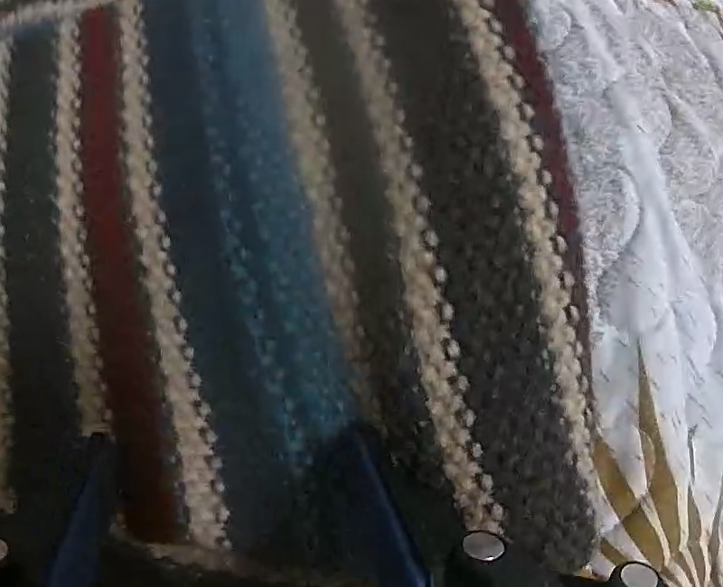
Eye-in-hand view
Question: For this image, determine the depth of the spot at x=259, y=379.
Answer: I'd estimate 11.5 centimeters.

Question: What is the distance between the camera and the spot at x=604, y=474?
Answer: Close to 12.1 centimeters.

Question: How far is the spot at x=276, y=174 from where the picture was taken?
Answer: 11.8 centimeters.

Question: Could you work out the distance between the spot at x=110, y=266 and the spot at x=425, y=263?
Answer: It's about 7.4 centimeters.

